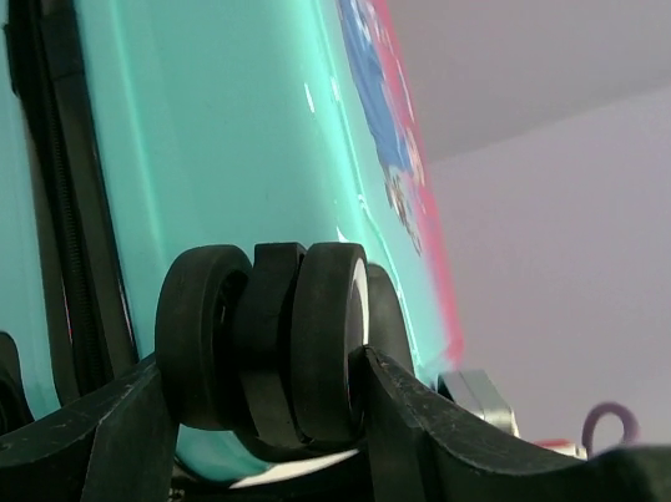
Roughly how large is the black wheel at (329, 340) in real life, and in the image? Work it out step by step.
Real span ≈ 5.3 cm
Edges: (329, 243), (329, 441)
Apparent span = 441 − 243 = 198 px
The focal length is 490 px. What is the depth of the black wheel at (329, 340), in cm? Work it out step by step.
Distance from the camera = focal length × real span / apparent span = 490 × 5.3 / 198 = 13.1 cm
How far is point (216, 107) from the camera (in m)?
0.193
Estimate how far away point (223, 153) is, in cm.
19.1
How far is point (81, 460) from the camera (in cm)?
7.5
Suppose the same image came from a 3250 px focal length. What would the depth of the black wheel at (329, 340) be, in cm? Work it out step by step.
Distance from the camera = focal length × real span / apparent span = 3250 × 5.3 / 198 = 87.0 cm
